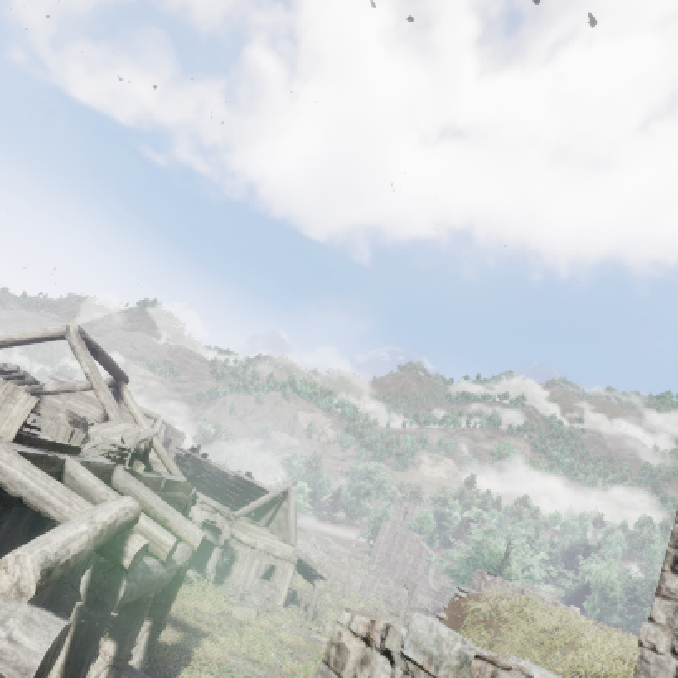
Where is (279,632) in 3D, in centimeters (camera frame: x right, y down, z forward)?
(-190, 920, 1585)

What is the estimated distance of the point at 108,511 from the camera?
586cm

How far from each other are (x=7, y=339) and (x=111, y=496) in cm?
1027

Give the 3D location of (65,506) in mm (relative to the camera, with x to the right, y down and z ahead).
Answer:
(-3464, 2131, 6350)

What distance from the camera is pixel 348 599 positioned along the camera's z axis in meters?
37.4

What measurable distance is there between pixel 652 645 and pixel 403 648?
192 inches

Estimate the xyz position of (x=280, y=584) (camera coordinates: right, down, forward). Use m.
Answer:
(-3.22, 13.40, 27.76)

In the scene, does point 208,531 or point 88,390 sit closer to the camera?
point 88,390

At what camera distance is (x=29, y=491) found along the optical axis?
6.35 metres

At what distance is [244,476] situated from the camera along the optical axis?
3280 centimetres

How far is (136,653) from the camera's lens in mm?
9621

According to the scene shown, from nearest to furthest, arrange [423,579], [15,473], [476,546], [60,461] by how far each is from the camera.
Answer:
[15,473] < [60,461] < [476,546] < [423,579]

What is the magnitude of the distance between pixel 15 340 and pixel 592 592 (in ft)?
182

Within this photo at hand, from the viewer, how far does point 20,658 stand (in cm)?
383

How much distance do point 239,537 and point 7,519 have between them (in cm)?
2140

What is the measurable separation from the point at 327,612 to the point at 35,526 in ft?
98.1

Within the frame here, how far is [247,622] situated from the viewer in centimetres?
1560

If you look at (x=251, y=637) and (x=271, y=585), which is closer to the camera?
(x=251, y=637)

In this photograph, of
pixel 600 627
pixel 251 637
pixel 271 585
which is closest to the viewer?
pixel 251 637

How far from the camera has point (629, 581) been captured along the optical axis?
52.3 m

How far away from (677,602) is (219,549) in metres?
21.7

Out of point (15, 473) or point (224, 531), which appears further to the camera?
point (224, 531)

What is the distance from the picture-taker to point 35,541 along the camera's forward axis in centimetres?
457
